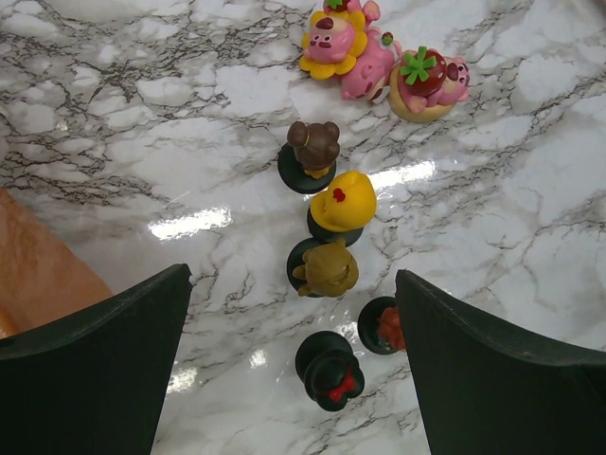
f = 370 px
- In this picture, how far from the camera is the pink toys at pixel column 333, row 40? Measure in inches. Return JSON.
- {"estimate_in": 10.6}
- How far into the scene is pixel column 503, row 42, counting from the camera? Measure in inches. Return JSON.
- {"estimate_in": 13.1}
- Need depth of the red toy at pixel column 385, row 327 from the camera. Measure in inches. Return JSON.
- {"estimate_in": 10.3}
- Compared with pixel column 205, row 360, is pixel column 108, row 442 closer to the camera? Return JSON.
- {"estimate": true}
- Distance of the red toy at pixel column 385, row 327 relative to pixel column 108, row 442? Measure in inches. Return JSON.
- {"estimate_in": 7.9}
- Is the distance from the camera to pixel column 340, row 292 smaller than the distance from the camera to pixel column 154, row 16? Return JSON.
- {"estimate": true}
- For this image, is the camera closer to pixel column 348, row 403 or not, when compared with pixel column 133, row 331? Return JSON.
- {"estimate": false}
